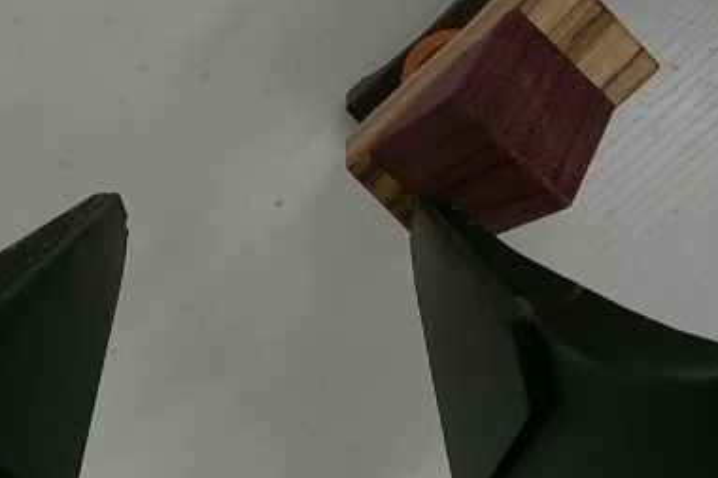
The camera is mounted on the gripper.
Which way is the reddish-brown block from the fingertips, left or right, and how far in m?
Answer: I'd say 0.042 m right.
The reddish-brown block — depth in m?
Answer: 0.128 m.
